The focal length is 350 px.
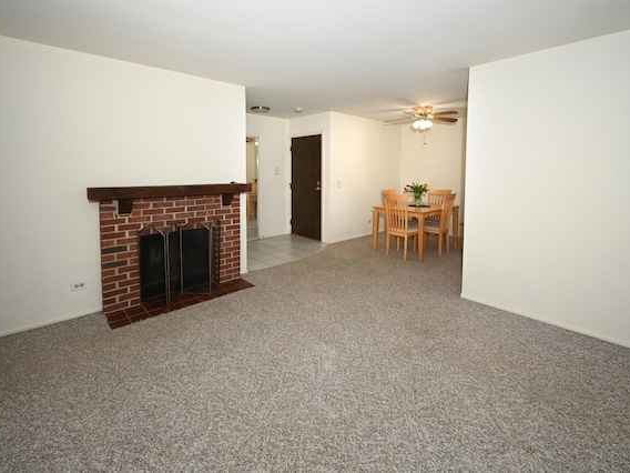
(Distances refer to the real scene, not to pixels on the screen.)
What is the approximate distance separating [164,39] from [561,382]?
3.69 metres

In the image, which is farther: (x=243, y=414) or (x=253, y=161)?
(x=253, y=161)

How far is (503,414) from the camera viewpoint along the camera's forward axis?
190cm

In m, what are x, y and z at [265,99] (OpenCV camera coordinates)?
(-0.70, -1.92, 4.85)

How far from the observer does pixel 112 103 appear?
3.13 m

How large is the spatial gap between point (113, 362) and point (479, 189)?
3.46 meters

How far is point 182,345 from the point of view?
2602 mm

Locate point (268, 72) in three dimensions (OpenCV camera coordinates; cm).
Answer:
(-48, -169, 356)

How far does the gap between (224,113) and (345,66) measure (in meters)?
1.48

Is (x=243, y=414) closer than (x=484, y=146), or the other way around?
(x=243, y=414)

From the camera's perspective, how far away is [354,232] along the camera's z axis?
6.77m

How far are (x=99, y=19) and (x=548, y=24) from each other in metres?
3.10

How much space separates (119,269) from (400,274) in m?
3.16

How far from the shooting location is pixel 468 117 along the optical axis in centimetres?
345

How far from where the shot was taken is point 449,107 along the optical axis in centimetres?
550

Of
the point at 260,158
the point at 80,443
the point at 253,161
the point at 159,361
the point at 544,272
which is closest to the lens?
the point at 80,443

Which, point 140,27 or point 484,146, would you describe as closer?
point 140,27

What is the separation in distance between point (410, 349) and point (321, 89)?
3.21m

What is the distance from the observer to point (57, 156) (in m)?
2.87

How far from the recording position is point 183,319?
3.08 metres

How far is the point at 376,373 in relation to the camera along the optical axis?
227cm

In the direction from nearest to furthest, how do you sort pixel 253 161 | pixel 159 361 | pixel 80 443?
pixel 80 443 → pixel 159 361 → pixel 253 161

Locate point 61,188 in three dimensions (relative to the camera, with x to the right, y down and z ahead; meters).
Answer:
(-2.16, -0.41, 2.91)
